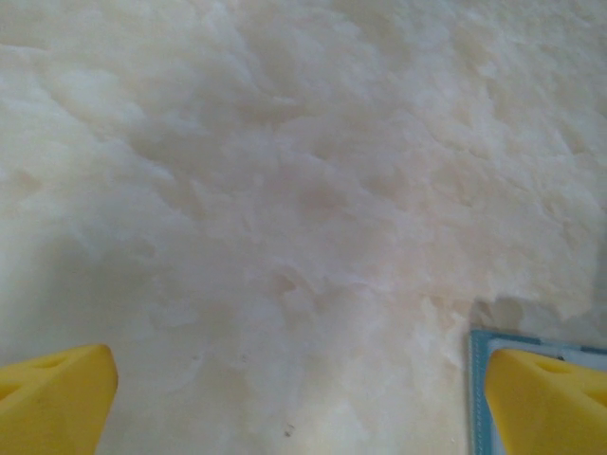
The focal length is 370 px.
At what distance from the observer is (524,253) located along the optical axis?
261 millimetres

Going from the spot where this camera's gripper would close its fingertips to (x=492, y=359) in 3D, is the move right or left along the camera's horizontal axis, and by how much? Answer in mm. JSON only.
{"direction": "right", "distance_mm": 47}

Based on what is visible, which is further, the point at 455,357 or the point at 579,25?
the point at 579,25

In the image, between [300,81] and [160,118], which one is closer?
[160,118]

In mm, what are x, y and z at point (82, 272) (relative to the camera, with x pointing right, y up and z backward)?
(-90, -18, -155)

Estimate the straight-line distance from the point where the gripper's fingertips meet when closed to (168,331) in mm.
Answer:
88

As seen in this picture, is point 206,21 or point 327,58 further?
point 327,58

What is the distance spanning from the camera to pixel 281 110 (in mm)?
217

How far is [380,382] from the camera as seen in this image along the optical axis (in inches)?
7.53

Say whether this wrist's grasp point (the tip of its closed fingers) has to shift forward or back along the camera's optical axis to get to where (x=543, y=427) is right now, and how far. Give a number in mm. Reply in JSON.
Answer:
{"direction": "back", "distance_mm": 20}

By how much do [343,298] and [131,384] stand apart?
0.107 meters

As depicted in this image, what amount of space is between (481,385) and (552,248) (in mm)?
130

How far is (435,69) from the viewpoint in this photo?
0.925ft

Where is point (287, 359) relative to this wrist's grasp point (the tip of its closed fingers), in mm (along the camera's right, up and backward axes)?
(-5, -27, -83)

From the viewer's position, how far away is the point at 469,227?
24.8 centimetres

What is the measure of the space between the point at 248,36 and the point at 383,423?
0.229 metres

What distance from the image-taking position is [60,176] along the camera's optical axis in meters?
0.162

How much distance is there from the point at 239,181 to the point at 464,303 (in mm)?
153

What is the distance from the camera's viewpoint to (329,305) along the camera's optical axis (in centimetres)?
19.3

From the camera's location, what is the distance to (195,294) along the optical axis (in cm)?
16.9

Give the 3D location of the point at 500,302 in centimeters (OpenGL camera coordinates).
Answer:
(13.1, -4.7, -23.9)

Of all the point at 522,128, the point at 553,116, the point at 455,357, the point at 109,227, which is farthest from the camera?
the point at 553,116

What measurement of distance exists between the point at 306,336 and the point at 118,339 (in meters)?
0.085

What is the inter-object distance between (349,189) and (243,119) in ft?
0.236

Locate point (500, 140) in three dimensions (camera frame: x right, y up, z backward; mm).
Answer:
(158, 70, -287)

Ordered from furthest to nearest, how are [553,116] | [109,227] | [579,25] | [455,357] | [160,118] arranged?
1. [579,25]
2. [553,116]
3. [455,357]
4. [160,118]
5. [109,227]

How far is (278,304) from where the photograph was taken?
18.3 cm
